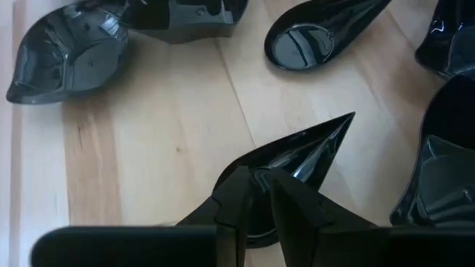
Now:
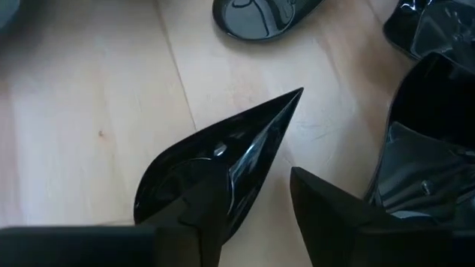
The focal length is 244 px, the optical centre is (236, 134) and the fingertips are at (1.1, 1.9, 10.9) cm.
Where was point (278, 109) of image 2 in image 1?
[331, 129]
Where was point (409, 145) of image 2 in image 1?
[452, 157]
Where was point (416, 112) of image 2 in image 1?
[447, 126]
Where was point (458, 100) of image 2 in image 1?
out of view
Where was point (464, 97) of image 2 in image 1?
out of view
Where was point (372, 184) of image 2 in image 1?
[410, 189]
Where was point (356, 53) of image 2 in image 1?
[390, 76]
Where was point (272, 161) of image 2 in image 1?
[326, 172]
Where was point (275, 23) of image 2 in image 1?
[313, 55]
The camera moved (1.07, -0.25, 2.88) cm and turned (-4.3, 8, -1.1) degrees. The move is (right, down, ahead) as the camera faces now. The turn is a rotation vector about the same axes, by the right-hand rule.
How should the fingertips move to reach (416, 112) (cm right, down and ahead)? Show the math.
Match in image 1: (447, 126)
Lens distortion: small, but the shift is too small to rely on once the turn is undone
Depth by eye ≈ 10.3 cm
Right of the camera = (x − centre x) × depth ÷ focal length = (416 − 236) × 10.3 ÷ 244 = 7.6 cm
Down from the camera = (y − centre y) × depth ÷ focal length = (112 − 134) × 10.3 ÷ 244 = -0.9 cm
Offset = (right, down, depth) − fingertips = (7.6, -0.9, 10.3) − (1.1, 1.9, 10.9) = (6.5, -2.8, -0.6) cm
Would closing now pinch that exact spot? no
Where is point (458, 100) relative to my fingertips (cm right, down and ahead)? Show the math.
Match in image 1: out of view, so can't triangulate
Depth by eye ≈ 9.8 cm
Right of the camera = (x − centre x) × depth ÷ focal length = (458 − 236) × 9.8 ÷ 244 = 8.9 cm
Down from the camera = (y − centre y) × depth ÷ focal length = (100 − 134) × 9.8 ÷ 244 = -1.4 cm
Offset = (right, down, depth) − fingertips = (8.9, -1.4, 9.8) − (1.1, 1.9, 10.9) = (7.8, -3.3, -1.1) cm
Would closing now pinch that exact spot? no
